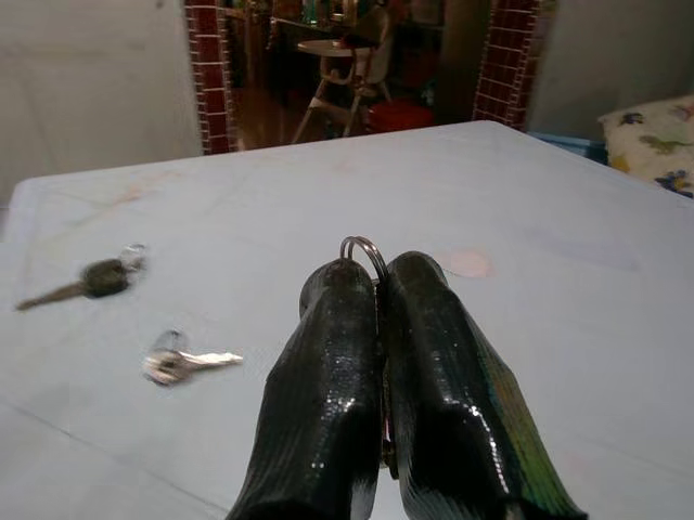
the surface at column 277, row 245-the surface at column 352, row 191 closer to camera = the surface at column 277, row 245
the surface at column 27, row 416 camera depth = 25cm
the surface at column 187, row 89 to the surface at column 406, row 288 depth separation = 85cm
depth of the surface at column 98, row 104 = 89cm
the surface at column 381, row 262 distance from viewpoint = 11cm
